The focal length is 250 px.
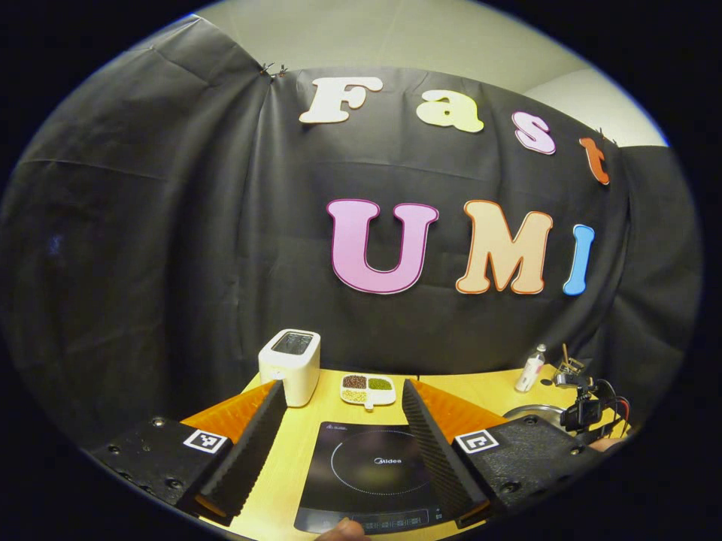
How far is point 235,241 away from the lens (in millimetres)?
684

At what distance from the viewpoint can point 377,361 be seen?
74.2 centimetres

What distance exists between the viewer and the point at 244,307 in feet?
2.325

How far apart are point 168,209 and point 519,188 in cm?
99.7

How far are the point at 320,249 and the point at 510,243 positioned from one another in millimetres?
582

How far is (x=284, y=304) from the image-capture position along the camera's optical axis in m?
0.730

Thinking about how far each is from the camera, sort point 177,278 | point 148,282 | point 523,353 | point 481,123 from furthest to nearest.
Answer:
point 523,353, point 481,123, point 177,278, point 148,282

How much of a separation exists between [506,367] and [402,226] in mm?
717

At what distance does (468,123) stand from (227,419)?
0.940m

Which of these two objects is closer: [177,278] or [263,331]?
[177,278]

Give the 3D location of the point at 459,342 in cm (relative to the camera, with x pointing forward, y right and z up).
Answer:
(71.1, 32.8, -26.4)

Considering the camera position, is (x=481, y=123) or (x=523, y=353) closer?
(x=481, y=123)

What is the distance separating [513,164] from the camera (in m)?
0.605

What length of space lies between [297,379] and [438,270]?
496 mm

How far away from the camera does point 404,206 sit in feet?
2.121

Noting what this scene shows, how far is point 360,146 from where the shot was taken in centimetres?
65.4

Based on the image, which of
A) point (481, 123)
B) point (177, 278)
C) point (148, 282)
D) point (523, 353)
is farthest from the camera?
point (523, 353)

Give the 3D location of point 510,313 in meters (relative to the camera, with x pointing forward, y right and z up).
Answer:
(0.678, 0.499, -0.159)

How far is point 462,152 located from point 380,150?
0.862ft

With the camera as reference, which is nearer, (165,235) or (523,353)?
(165,235)

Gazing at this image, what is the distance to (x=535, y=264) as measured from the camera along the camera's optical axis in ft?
2.094

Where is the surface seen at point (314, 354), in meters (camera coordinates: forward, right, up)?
(0.550, -0.111, -0.234)

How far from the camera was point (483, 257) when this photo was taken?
2.117ft
